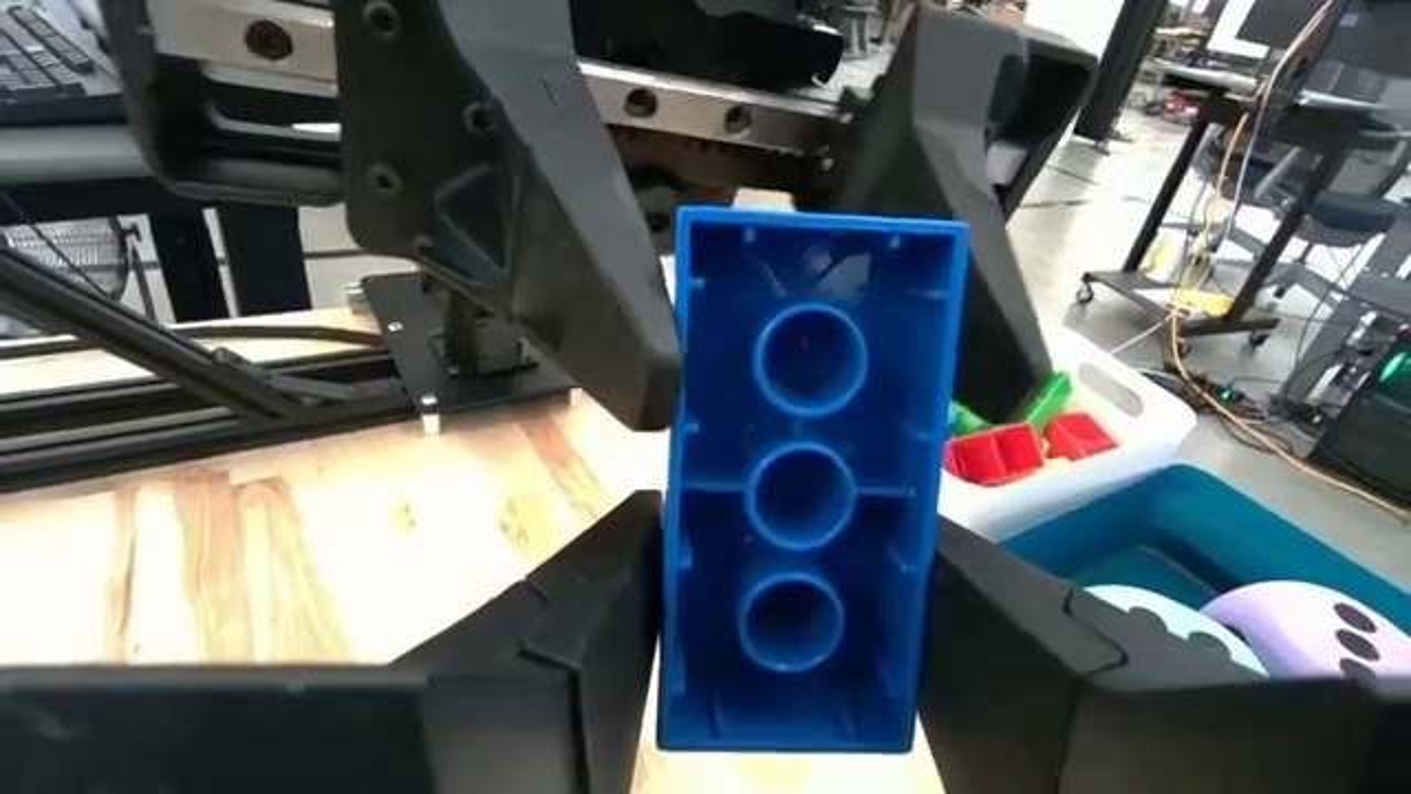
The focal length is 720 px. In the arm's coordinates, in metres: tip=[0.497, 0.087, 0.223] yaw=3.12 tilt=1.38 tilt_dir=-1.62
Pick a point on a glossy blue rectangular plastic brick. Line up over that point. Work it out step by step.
Glossy blue rectangular plastic brick: at (805, 565)
Where the gripper would land: (775, 521)
Offset right in the image ~ 0.000 m
Offset up in the image ~ -0.017 m
Image right, in the arm's axes = (cos(yaw), sin(yaw)) = (cos(3.12), sin(3.12)) = (-1.000, 0.022)
Image up, in the arm's axes = (-sin(yaw), cos(yaw)) = (-0.022, -1.000)
Move = offset right * image right + offset up * image up = 0.000 * (-1.000, 0.022) + (-0.017) * (-0.022, -1.000) = (0.000, 0.017) m
Goal = tip + move = (0.497, 0.087) + (0.000, 0.017) = (0.497, 0.104) m
Distance to move = sqrt(0.000**2 + 0.017**2) = 0.017 m
Lined up before the move (within 0.02 m)? 0.017 < 0.02, so yes
